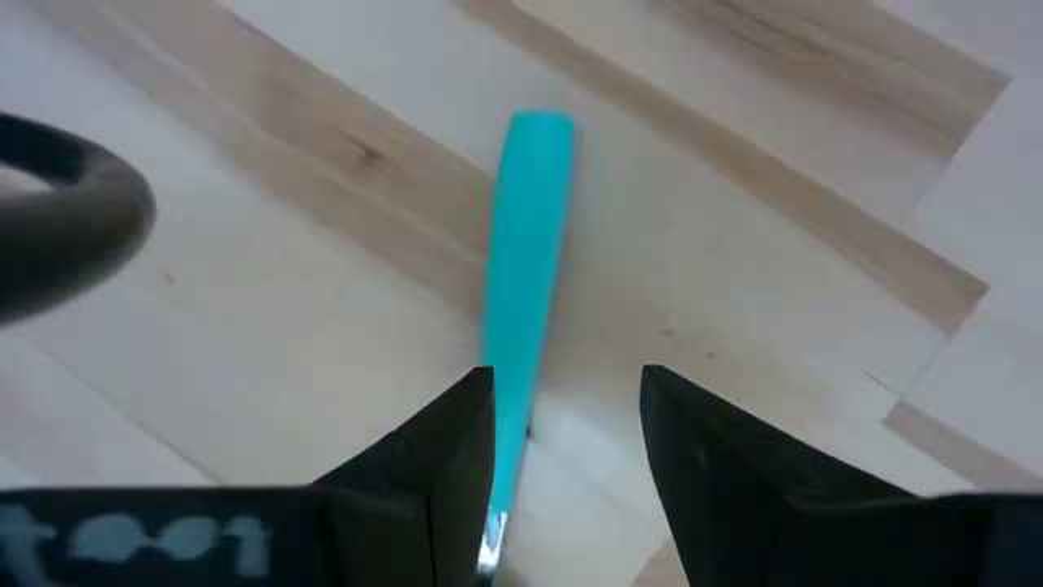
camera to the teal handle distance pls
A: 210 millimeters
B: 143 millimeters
B
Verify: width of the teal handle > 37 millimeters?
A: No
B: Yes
A
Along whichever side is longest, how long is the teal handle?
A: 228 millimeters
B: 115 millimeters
B
